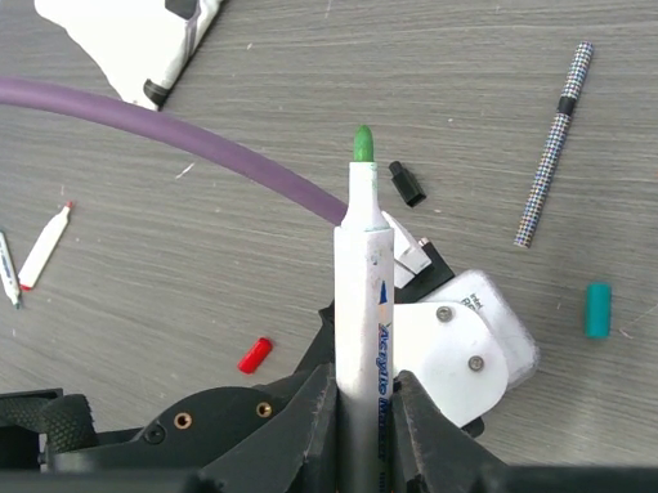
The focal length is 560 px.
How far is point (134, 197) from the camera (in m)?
0.53
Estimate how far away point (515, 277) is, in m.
0.35
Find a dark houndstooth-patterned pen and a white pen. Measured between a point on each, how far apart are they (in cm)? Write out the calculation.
Dark houndstooth-patterned pen: at (580, 66), depth ≈ 33.6 cm
White pen: at (363, 233), depth ≈ 11.2 cm
Gap in the image plane ≈ 18.4 cm
Depth gap = 33.6 - 11.2 = 22.4 cm
Straight-line distance = √(gap in the image plane² + depth gap²) = √(18.4² + 22.4²) = 29.0 cm
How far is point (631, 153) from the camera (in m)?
0.32
